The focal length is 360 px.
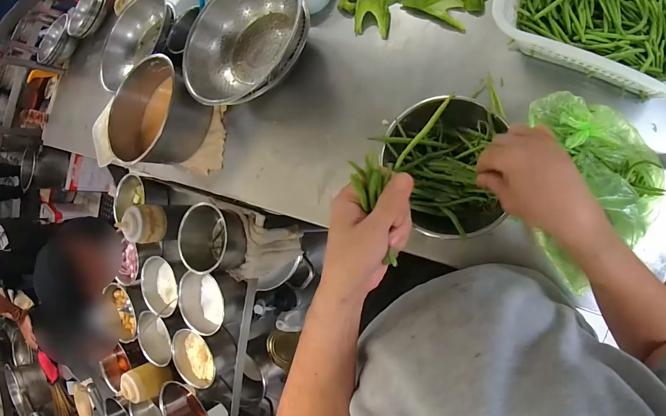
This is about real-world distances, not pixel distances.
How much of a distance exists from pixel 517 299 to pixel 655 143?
0.33 m

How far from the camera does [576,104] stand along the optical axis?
14.49 inches

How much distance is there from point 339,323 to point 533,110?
0.34 meters

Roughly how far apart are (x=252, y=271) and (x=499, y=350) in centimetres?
46.4

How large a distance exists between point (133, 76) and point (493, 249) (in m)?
0.68

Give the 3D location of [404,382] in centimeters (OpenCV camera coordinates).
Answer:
(5.5, 14.1, 26.1)

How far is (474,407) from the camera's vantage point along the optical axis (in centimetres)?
18.6

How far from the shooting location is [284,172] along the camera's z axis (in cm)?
56.0

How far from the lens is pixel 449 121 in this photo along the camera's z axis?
1.439 ft

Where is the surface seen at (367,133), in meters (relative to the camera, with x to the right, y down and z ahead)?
(0.048, -0.109, 0.514)

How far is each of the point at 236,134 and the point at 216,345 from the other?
1.316ft

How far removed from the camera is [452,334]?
0.28 meters

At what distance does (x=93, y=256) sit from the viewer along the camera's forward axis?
0.80m

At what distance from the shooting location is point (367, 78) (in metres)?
0.52

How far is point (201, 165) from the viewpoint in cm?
61.2

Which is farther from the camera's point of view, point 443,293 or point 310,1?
point 310,1

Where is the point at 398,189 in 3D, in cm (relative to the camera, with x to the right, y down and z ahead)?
(5.5, -1.6, 30.1)

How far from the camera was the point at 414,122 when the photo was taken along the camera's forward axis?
1.425 ft

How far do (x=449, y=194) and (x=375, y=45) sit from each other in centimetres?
26.9
